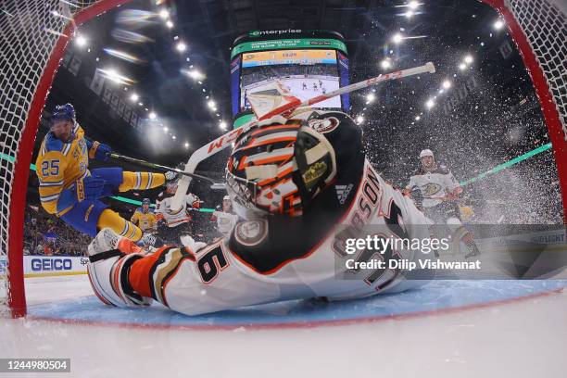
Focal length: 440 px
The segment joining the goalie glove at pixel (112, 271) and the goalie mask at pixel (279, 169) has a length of seventy-eight centimetres.
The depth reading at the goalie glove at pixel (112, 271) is one hundred fifty-seven centimetres.
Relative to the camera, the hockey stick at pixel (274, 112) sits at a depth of one hundred forty-one centimetres.
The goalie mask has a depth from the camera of one hundred twenty-three centimetres.
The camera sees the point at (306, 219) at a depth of one hundred thirty-six centimetres.
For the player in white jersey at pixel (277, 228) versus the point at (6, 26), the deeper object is the point at (6, 26).
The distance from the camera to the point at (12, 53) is one hundred seventy-nine centimetres.
